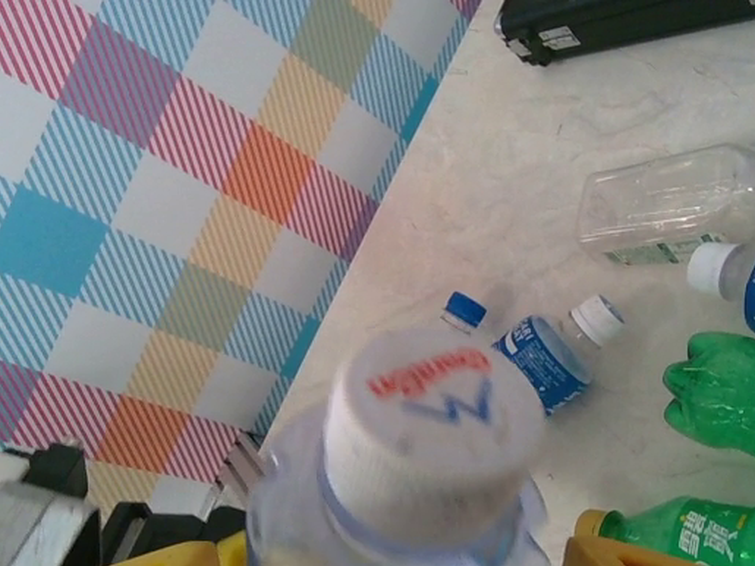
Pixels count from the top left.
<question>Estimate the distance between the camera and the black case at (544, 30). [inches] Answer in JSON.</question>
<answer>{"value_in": 19.4}</answer>
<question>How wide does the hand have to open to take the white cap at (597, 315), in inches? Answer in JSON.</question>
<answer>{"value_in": 0.9}</answer>
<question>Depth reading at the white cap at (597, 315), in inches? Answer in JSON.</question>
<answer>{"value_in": 14.5}</answer>
